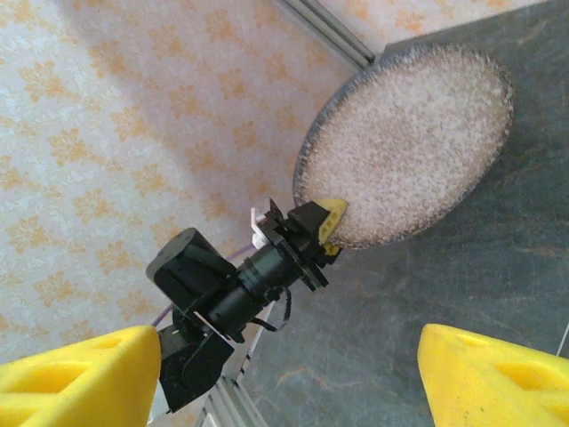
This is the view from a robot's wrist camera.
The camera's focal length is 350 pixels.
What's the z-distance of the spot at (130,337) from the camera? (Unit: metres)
Maybe 0.081 metres.
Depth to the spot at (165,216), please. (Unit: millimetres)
Somewhere near 604 millimetres.
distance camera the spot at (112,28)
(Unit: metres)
Close to 0.509 metres.
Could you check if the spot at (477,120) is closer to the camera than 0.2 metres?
no
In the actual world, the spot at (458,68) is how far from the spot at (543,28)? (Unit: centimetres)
About 14.1 centimetres.
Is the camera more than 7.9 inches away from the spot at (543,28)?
yes
